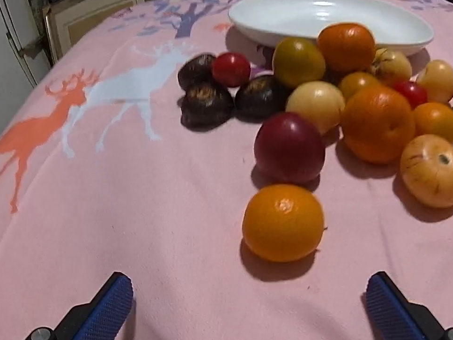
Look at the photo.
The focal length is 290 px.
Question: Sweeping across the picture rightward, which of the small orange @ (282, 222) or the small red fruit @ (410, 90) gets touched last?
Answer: the small red fruit

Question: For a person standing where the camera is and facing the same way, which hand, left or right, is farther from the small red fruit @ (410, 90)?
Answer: left

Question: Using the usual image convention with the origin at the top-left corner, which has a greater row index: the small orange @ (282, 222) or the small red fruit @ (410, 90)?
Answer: the small orange

